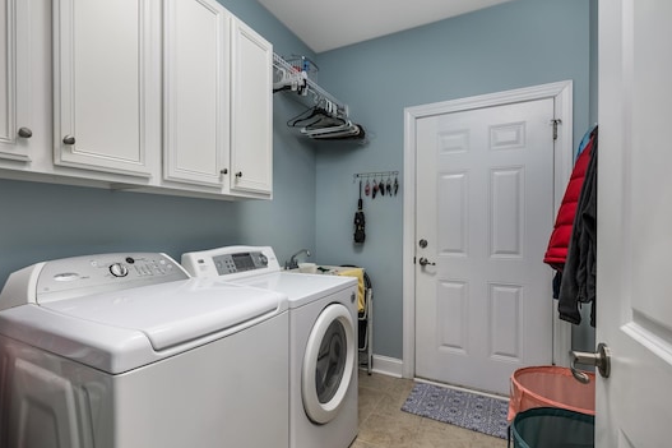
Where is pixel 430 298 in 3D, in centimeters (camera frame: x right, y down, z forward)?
(76, 60, 261)

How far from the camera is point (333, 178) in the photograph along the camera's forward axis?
2.98m

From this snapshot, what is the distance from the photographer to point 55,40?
40.5 inches

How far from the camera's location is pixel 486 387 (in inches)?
94.6

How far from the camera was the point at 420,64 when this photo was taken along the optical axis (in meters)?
2.66

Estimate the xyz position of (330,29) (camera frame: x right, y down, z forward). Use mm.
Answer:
(-39, -1575, 2711)

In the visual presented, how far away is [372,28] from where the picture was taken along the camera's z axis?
2.69m

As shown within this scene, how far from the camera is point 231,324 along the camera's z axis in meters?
1.01

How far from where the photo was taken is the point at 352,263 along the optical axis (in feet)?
9.49

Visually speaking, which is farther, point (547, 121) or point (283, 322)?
point (547, 121)

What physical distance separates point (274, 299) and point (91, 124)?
0.86 meters

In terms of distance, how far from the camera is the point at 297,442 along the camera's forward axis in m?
1.32

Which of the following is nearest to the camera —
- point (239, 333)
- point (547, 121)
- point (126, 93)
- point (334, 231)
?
point (239, 333)

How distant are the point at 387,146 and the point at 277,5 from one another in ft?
4.31

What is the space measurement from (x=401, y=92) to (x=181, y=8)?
177 cm

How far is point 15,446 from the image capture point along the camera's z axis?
97cm

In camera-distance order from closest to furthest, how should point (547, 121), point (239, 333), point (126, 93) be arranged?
point (239, 333) → point (126, 93) → point (547, 121)

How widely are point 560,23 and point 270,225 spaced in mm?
2430

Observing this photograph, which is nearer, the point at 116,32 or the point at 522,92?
the point at 116,32

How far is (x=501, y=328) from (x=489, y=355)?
8.9 inches

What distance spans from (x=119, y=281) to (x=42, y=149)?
1.75 feet

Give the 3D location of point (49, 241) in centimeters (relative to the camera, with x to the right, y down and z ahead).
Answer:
(-111, 7, 128)

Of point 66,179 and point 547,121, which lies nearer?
point 66,179
